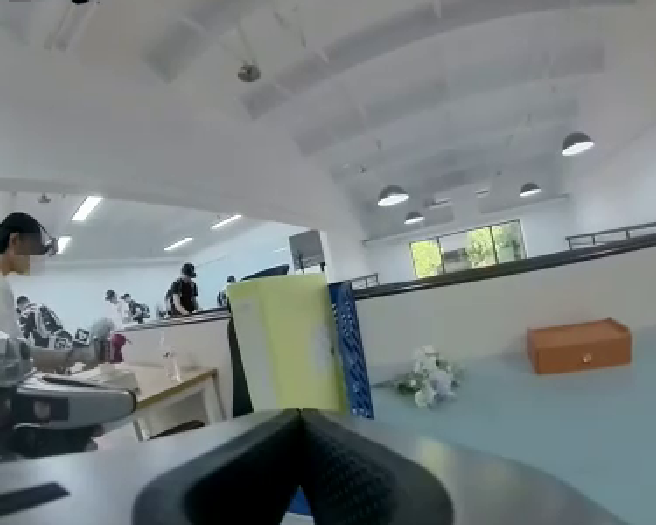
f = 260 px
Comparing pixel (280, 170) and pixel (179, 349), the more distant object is pixel (280, 170).
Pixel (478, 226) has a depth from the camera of 5.59 m.
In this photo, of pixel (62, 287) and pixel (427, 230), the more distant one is pixel (427, 230).
